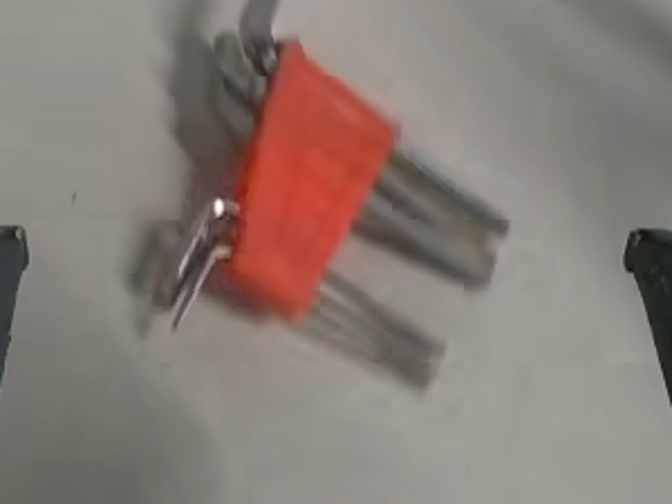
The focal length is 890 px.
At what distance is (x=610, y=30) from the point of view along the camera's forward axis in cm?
25.4

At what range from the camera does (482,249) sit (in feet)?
0.592

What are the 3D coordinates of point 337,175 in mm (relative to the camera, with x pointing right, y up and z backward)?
(0, 13, -153)

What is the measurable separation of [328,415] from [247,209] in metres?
0.035

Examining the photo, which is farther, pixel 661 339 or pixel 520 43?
pixel 520 43

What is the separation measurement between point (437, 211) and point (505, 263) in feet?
0.056

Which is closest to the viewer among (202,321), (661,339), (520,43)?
(661,339)

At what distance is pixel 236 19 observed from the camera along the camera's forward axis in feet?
0.566

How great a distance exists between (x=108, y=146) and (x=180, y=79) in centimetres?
2.2

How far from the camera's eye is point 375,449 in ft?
0.476

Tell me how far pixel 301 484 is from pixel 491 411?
0.042m

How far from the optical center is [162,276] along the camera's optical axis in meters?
0.137

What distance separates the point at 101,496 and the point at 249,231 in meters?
0.046

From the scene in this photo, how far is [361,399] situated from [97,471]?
4.8 centimetres

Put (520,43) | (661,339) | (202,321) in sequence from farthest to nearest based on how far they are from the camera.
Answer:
1. (520,43)
2. (202,321)
3. (661,339)

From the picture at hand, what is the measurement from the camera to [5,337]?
9.0 centimetres

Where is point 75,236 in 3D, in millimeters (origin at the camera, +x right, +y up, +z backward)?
(-39, 2, -132)

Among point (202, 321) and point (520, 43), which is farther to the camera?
point (520, 43)

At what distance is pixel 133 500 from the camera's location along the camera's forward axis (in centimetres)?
11.8

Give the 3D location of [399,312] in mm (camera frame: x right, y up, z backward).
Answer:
(11, -11, -161)

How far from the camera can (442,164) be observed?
0.607 feet

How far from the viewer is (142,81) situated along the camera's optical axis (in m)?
0.153

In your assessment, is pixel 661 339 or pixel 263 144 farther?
pixel 263 144
